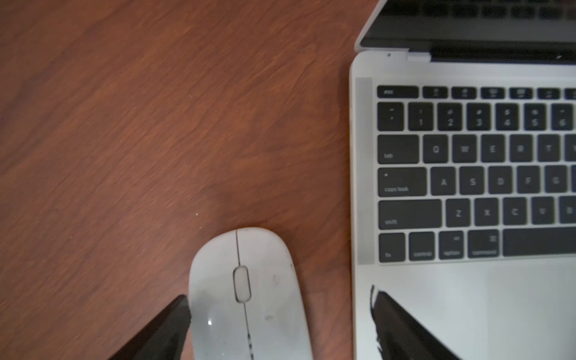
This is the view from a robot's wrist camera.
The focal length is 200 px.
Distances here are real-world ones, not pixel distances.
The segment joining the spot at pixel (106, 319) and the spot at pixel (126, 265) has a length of 33 millimeters.
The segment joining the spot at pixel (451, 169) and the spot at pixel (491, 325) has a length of 99 millimeters.
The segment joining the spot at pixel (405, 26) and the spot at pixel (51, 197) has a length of 221 millimeters.
